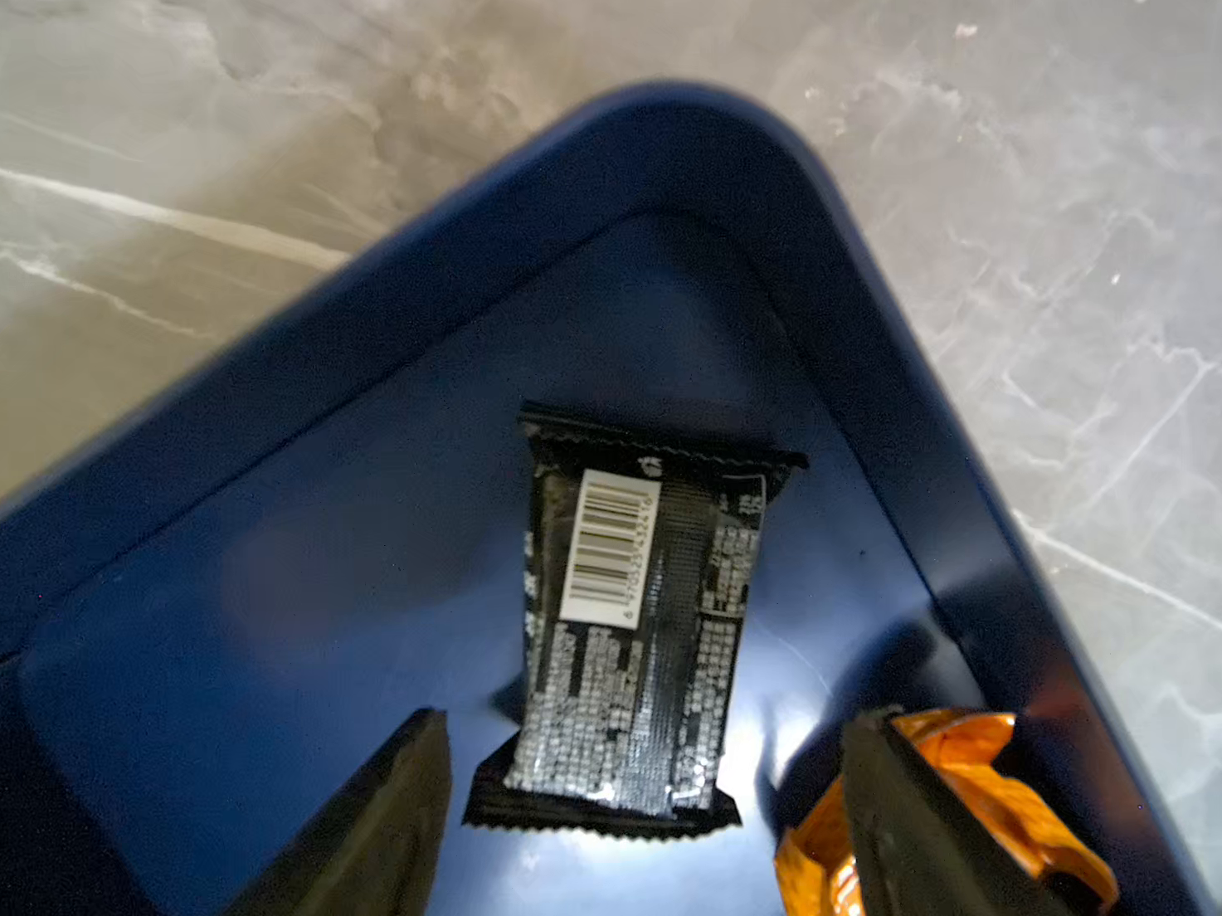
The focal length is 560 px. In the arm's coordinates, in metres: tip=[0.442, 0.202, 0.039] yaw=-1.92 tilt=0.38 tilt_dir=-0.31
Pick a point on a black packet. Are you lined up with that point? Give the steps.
Black packet: at (633, 601)
Where the gripper would land: (633, 693)
Gap right in the image ≈ 0.000 m
Gap up in the image ≈ 0.017 m
Image right, in the arm's axes = (cos(yaw), sin(yaw)) = (cos(-1.92), sin(-1.92)) = (-0.342, -0.940)
Image up, in the arm's axes = (-sin(yaw), cos(yaw)) = (0.940, -0.342)
Move = gap right · image right + gap up · image up = 0.000 · (-0.342, -0.940) + 0.017 · (0.940, -0.342) = (0.016, -0.006) m
New position = tip + move = (0.442, 0.202) + (0.016, -0.006) = (0.458, 0.196) m
Distance to move = √(0.016² + (-0.006)²) = 0.017 m
Lined up (within 0.02 m)? 0.017 < 0.02, so yes
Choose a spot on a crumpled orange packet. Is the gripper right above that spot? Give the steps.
Crumpled orange packet: at (978, 773)
Where the gripper would land: (633, 693)
Gap right in the image ≈ 0.070 m
Gap up in the image ≈ -0.017 m
Image right, in the arm's axes = (cos(yaw), sin(yaw)) = (cos(-1.92), sin(-1.92)) = (-0.342, -0.940)
Image up, in the arm's axes = (-sin(yaw), cos(yaw)) = (0.940, -0.342)
Move = gap right · image right + gap up · image up = 0.070 · (-0.342, -0.940) + (-0.017) · (0.940, -0.342) = (-0.040, -0.060) m
New position = tip + move = (0.442, 0.202) + (-0.040, -0.060) = (0.402, 0.142) m
Distance to move = √((-0.040)² + (-0.060)²) = 0.072 m
Lined up (within 0.02 m)? 0.072 ≥ 0.02, so no
